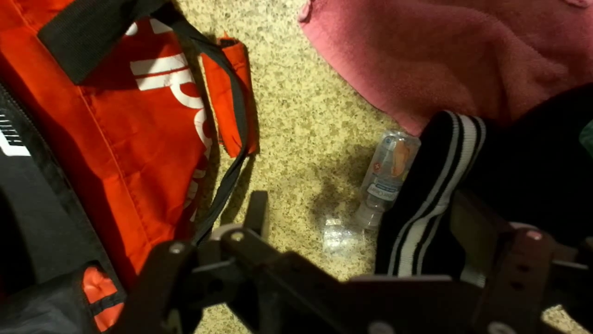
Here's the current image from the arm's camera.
The camera depth at the point at [14, 221] is 40.6 cm.
As far as I can tell, the point at [176, 212] is 30.6 cm from the camera.
From the lens, the point at [375, 208] is about 32.1 cm away.
Measured from the camera, the point at [281, 67] is 31.8 cm away.
The point at [148, 49] and the point at [172, 79] are 3.0 cm apart.
Measured from the camera, the point at [127, 97] is 26.2 cm away.
The range from the camera to the point at [148, 49] is 26.8 cm.
